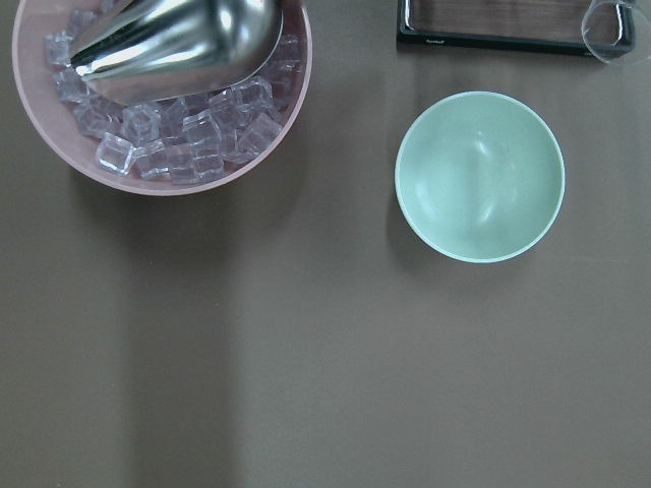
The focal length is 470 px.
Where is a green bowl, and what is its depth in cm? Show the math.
Position in the image: (480, 170)
Endpoints: (479, 92), (479, 261)
Apparent size = 261 - 92 = 169 px
Actual size ≈ 13.6 cm
Depth = focal length * actual size / apparent size = 470 * 13.6 / 169 = 37.8 cm
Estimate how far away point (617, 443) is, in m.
0.424
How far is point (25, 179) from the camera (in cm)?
40.2
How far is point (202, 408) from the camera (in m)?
0.404
